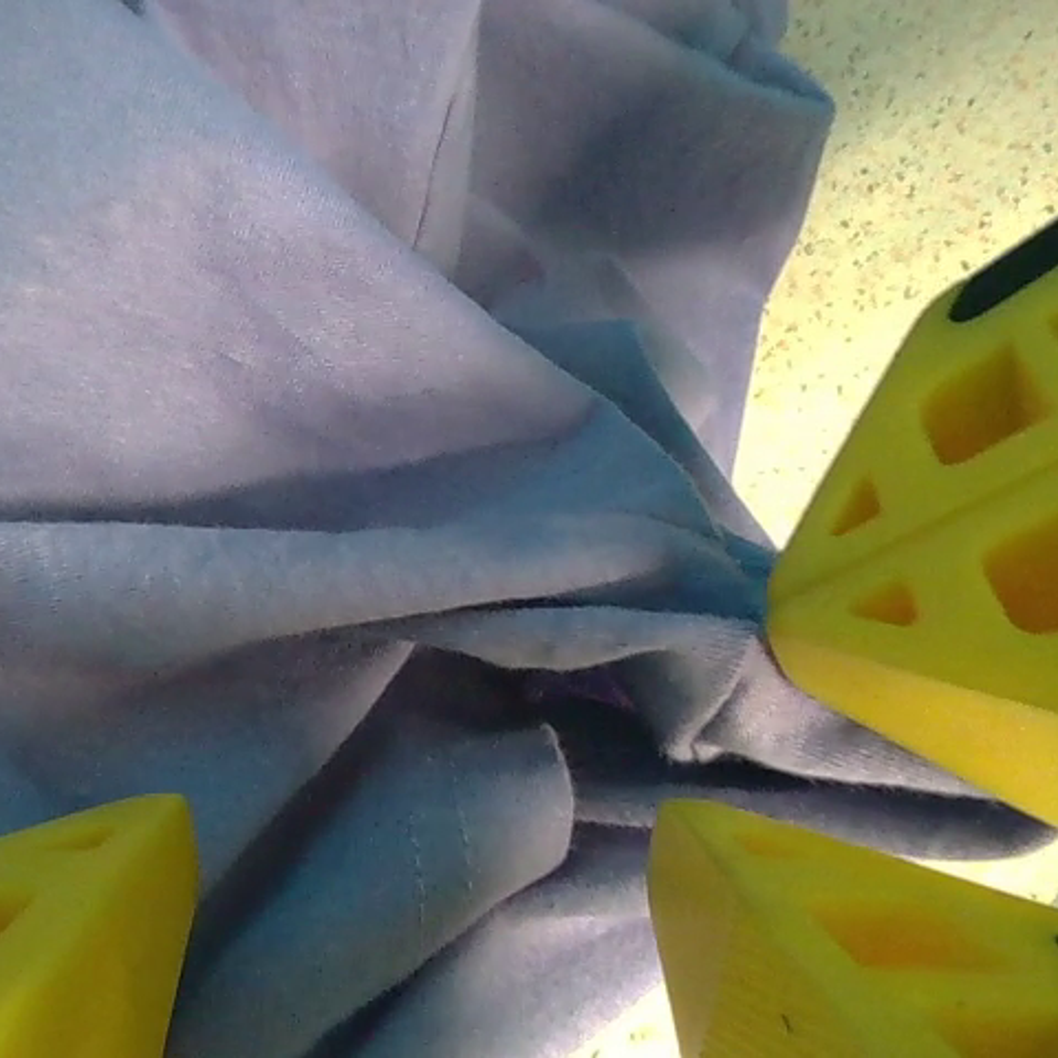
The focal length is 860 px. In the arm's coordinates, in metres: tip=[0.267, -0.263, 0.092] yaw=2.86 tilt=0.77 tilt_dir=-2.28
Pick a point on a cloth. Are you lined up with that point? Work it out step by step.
Cloth: at (225, 386)
Where the gripper would land if lowered straight down: (369, 822)
Offset right in the picture: about -0.020 m
Offset up in the picture: about 0.059 m
Picture right, in the arm's axes = (cos(yaw), sin(yaw)) = (cos(2.86), sin(2.86)) = (-0.961, 0.278)
Picture up, in the arm's axes = (-sin(yaw), cos(yaw)) = (-0.278, -0.961)
Move = offset right * picture right + offset up * picture up = -0.020 * (-0.961, 0.278) + 0.059 * (-0.278, -0.961) = (0.003, -0.062) m
Target = tip + move = (0.267, -0.263) + (0.003, -0.062) = (0.270, -0.325) m
Distance to move = sqrt(0.003^2 + (-0.062)^2) = 0.062 m
Lined up (within 0.02 m)? 0.062 >= 0.02, so no
